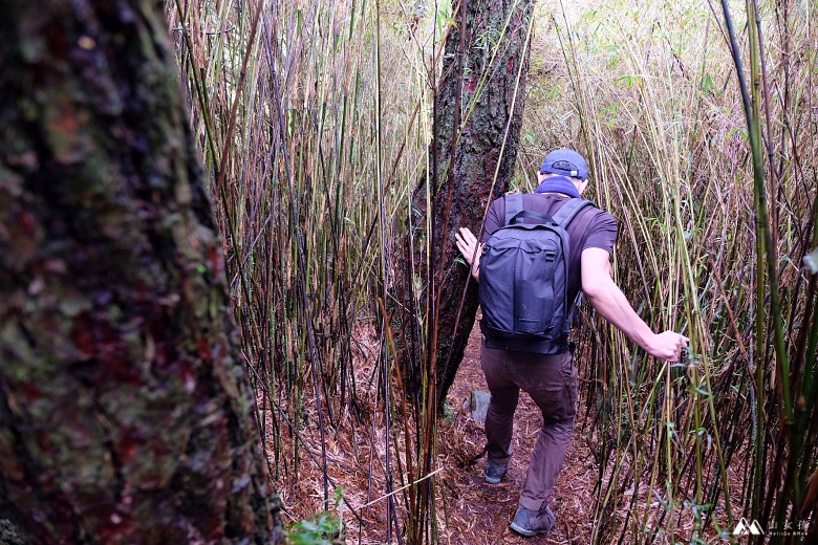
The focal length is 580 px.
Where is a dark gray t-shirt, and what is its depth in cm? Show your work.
Pixel: (578, 229)
Edge pixels: (491, 205), (612, 246)
Size in the image = √((612 - 491)² + (246 - 205)²) = 128 px
Real size ≈ 45.9 cm
Distance from the camera = focal length × real size / size in the image = 580 × 45.9 / 128 = 208.0 cm
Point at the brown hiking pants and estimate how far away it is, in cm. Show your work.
Pixel: (553, 408)
Edge pixels: (523, 353), (542, 508)
Size in the image = √((542 - 523)² + (508 - 353)²) = 156 px
Real size ≈ 61.2 cm
Distance from the camera = focal length × real size / size in the image = 580 × 61.2 / 156 = 227.5 cm
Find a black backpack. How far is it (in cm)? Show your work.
Pixel: (528, 281)
Edge pixels: (521, 195), (521, 350)
Size in the image = 350 - 195 = 155 px
Real size ≈ 54.8 cm
Distance from the camera = focal length × real size / size in the image = 580 × 54.8 / 155 = 205.1 cm
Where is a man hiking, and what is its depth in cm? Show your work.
Pixel: (531, 356)
Edge pixels: (528, 536), (572, 152)
Size in the image = √((572 - 528)² + (536 - 152)²) = 387 px
Real size ≈ 147.7 cm
Distance from the camera = focal length × real size / size in the image = 580 × 147.7 / 387 = 221.4 cm
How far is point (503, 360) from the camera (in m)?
2.271
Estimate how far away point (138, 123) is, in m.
0.695
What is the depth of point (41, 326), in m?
0.693
